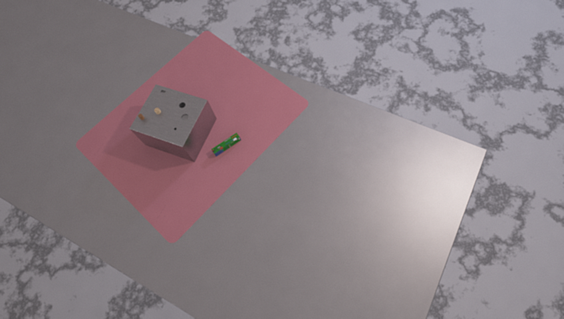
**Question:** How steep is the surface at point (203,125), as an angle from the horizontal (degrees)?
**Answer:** 90 deg

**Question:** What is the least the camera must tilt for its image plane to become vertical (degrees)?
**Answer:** 66 deg

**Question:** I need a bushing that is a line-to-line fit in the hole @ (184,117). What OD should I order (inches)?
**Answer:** 0.6 inches

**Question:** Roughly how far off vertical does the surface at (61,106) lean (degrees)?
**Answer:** 90 deg

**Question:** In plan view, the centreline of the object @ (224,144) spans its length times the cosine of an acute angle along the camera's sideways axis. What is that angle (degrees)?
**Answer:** 35 deg

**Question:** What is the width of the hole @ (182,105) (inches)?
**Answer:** 0.5 inches

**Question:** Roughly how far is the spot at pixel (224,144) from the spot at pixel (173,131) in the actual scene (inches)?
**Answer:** 4.2 inches

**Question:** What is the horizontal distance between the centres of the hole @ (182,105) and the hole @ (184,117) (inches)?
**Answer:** 1.2 inches

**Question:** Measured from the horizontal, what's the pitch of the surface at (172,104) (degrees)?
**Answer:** 0 deg

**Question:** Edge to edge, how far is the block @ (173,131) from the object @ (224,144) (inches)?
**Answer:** 1.1 inches

